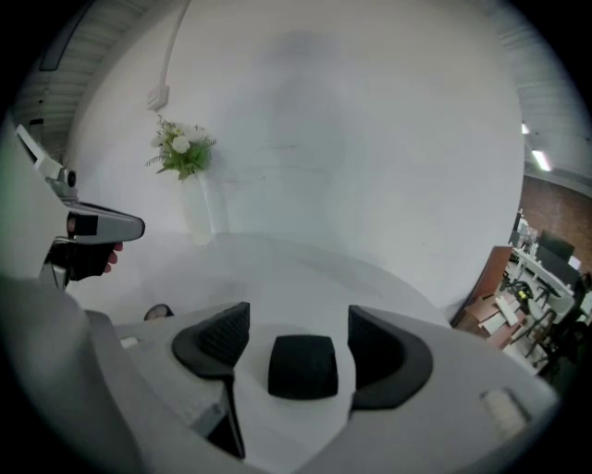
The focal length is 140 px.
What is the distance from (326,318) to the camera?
18.4cm

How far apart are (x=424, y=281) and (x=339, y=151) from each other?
0.625 m

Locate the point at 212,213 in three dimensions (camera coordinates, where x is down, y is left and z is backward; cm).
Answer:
(-8.0, 30.1, -44.5)

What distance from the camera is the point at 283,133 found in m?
0.335

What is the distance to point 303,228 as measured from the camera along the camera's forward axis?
1.422ft

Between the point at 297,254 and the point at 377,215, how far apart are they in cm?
27.5

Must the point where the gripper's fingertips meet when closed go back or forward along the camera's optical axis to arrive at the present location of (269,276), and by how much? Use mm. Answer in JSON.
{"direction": "forward", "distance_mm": 164}

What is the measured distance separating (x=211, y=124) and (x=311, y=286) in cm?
54.1

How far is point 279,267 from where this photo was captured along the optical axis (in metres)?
0.299

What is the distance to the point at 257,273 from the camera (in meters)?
0.279

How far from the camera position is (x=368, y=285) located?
23.7 cm

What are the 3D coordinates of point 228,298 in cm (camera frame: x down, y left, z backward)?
(10.8, 12.0, -21.4)

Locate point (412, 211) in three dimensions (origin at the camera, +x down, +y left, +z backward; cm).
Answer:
(-8.0, -37.2, -37.5)

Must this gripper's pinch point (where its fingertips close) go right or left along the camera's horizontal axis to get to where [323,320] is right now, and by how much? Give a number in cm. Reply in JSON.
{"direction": "right", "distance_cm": 4.4}

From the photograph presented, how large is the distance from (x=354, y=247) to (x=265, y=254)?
287 millimetres

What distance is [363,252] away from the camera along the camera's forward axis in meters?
0.443

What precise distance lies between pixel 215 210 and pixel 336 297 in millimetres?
455

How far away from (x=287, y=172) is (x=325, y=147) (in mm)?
126

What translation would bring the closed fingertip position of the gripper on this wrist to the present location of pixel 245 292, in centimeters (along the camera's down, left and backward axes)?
(4.7, 8.6, -12.5)

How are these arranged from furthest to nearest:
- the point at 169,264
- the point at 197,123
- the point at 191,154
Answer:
1. the point at 197,123
2. the point at 169,264
3. the point at 191,154

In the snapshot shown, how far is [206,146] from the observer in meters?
0.260

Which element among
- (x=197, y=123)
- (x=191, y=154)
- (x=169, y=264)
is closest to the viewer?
(x=191, y=154)

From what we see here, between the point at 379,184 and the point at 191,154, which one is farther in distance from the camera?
the point at 379,184

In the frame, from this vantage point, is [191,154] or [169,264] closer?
[191,154]

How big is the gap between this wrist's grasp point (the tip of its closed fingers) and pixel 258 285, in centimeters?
16.1

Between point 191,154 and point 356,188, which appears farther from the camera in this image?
point 356,188

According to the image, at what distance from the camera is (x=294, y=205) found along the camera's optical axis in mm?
411
